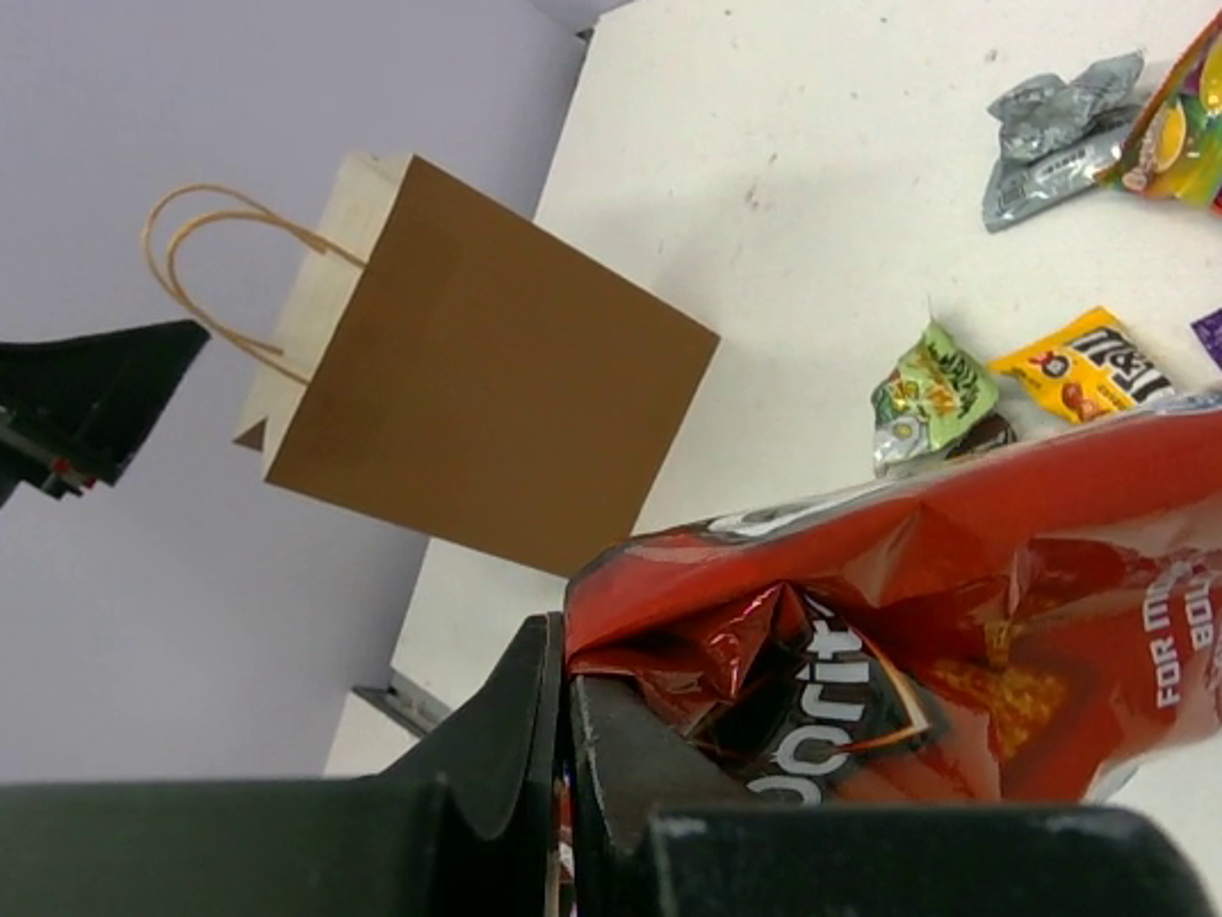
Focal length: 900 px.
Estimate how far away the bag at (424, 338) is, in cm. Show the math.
Real size ≈ 20.5 cm
Edges: (329, 501), (502, 208)
Size in pixels = sqrt((502 - 329)^2 + (501 - 208)^2) = 340 px
Depth = focal length * real size / size in pixels = 900 * 20.5 / 340 = 54.3 cm
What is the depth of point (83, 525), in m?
0.747
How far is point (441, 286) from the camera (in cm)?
52.8
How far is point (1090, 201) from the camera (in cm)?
47.6
